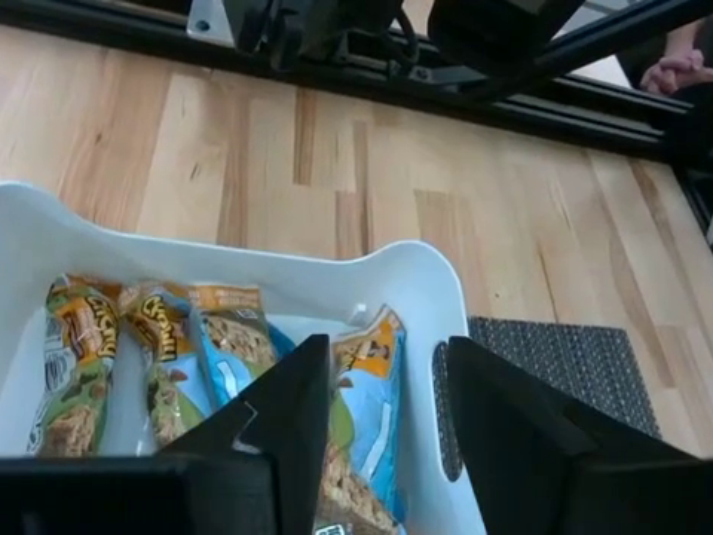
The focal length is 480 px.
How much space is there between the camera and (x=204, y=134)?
1.036 ft

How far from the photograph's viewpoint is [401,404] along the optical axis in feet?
0.779

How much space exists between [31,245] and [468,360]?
186mm

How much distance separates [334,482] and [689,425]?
269 millimetres

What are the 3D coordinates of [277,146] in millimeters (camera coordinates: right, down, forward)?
(-55, -83, 330)

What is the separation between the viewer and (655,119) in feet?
1.527

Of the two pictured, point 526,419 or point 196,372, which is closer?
point 526,419

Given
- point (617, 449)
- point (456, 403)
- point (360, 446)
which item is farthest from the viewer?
point (360, 446)

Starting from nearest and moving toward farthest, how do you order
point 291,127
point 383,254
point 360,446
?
point 360,446 → point 383,254 → point 291,127

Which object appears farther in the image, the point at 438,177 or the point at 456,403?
the point at 438,177

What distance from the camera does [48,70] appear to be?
304mm

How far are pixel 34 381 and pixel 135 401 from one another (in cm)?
4.5

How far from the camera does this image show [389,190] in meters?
0.340

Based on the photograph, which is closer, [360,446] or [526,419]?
[526,419]

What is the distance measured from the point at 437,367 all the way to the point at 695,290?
291 millimetres

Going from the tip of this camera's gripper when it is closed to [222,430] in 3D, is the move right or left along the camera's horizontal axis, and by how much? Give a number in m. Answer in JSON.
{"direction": "left", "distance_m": 0.026}

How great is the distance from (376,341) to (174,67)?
0.816 feet

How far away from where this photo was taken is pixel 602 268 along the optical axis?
1.199ft

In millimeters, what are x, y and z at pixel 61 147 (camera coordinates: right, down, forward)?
(-174, -71, 279)

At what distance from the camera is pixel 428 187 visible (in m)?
0.353

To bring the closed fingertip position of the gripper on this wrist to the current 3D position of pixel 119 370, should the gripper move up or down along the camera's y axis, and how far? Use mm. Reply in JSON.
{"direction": "down", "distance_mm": 27}

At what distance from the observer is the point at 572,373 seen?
0.306 m

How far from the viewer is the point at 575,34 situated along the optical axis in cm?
35.3

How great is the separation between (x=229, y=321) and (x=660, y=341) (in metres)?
0.304

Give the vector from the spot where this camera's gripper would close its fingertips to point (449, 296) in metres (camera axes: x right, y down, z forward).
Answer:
(0.032, -0.008, 0.099)

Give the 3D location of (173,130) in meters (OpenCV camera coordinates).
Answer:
(-0.120, -0.089, 0.310)

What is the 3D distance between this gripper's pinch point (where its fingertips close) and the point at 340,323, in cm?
16.1
